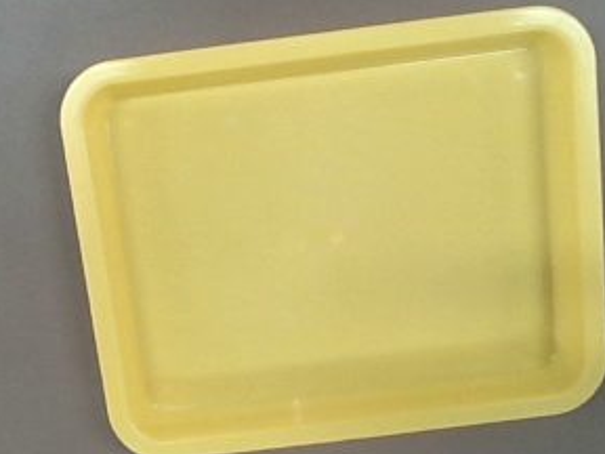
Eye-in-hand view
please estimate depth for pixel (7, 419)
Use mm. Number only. 554
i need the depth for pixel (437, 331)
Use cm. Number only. 56.5
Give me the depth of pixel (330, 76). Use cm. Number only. 53.4
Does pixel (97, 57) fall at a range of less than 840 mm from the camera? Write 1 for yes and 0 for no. 1
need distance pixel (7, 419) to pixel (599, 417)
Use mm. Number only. 417
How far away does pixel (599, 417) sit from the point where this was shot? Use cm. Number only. 58.4
